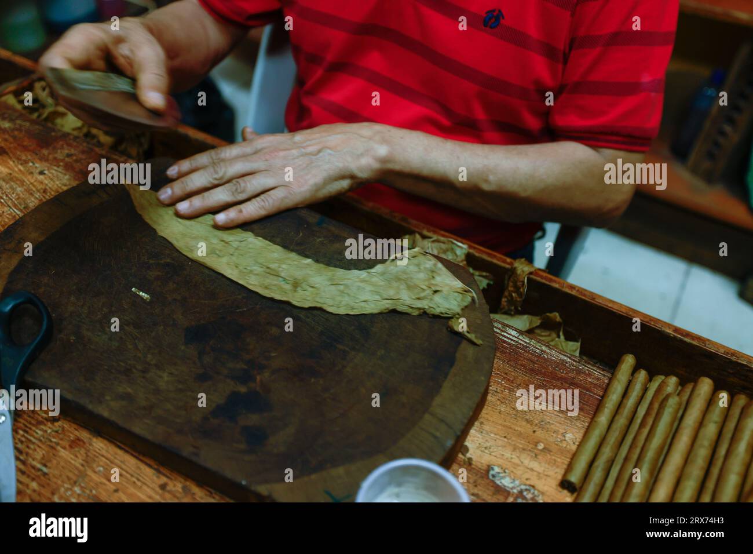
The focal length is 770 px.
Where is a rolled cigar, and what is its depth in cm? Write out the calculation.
Location: (598, 425)
Edge pixels: (567, 490), (631, 354)
Span in pixels = sqrt((631 - 567)**2 + (490 - 354)**2) = 150 px
Actual span ~ 11.4 cm
Depth = focal length * actual span / span in pixels = 770 * 11.4 / 150 = 58.5 cm
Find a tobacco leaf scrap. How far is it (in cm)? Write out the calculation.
Location: (306, 273)
Edge pixels: (138, 210), (463, 306)
Span in pixels = sqrt((463 - 138)**2 + (306 - 210)**2) = 339 px
Actual span ~ 27.8 cm
Depth = focal length * actual span / span in pixels = 770 * 27.8 / 339 = 63.1 cm
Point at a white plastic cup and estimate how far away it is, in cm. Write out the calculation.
Location: (411, 483)
Edge pixels: (361, 483), (461, 484)
Span in pixels = sqrt((461 - 361)**2 + (484 - 483)**2) = 100 px
Actual span ~ 6.5 cm
Depth = focal length * actual span / span in pixels = 770 * 6.5 / 100 = 50.0 cm
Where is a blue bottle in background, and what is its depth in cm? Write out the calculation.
Location: (697, 115)
Edge pixels: (677, 157), (720, 69)
Span in pixels = sqrt((720 - 677)**2 + (157 - 69)**2) = 98 px
Actual span ~ 16.0 cm
Depth = focal length * actual span / span in pixels = 770 * 16.0 / 98 = 125.7 cm
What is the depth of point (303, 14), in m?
0.756
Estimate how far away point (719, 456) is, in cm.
56.2
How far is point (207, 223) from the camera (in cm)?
67.4
